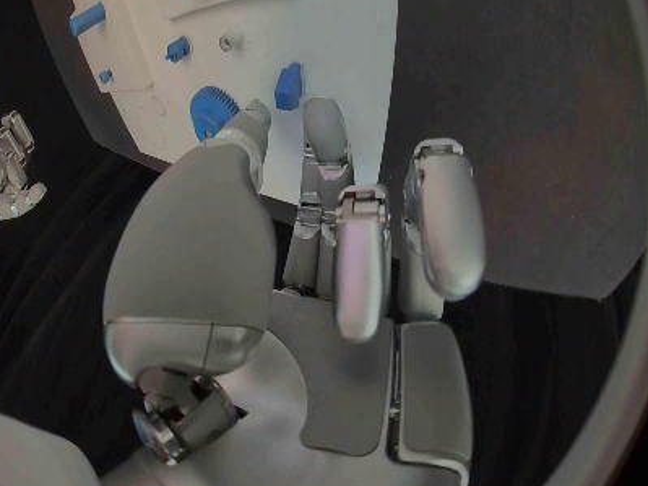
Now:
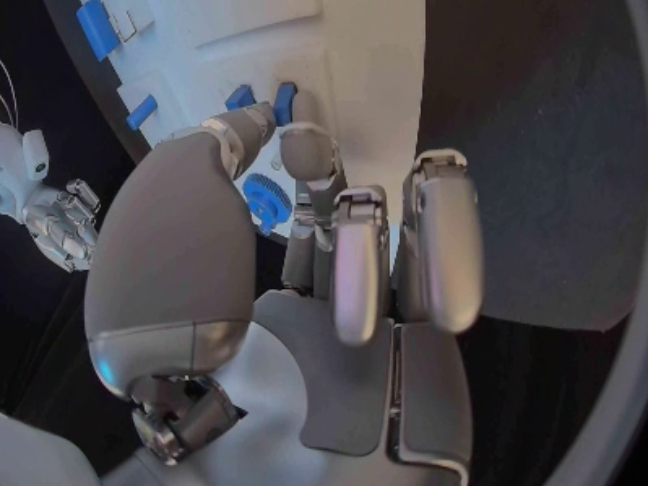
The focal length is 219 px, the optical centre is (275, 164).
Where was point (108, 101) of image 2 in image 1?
[64, 48]
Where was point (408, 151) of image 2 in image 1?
[392, 1]
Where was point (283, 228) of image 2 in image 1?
hidden
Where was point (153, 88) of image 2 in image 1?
out of view
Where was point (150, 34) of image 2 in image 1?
out of view
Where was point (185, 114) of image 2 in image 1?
[133, 22]
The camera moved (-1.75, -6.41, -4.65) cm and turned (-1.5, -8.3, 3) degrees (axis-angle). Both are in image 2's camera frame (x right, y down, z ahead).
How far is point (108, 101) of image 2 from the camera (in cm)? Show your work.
Same point in image 1: (64, 48)
Lens distortion: too large to triangulate
Depth ~ 39.8 cm
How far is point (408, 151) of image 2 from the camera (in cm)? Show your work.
Same point in image 1: (392, 1)
Lens distortion: too large to triangulate
Depth ~ 12.4 cm
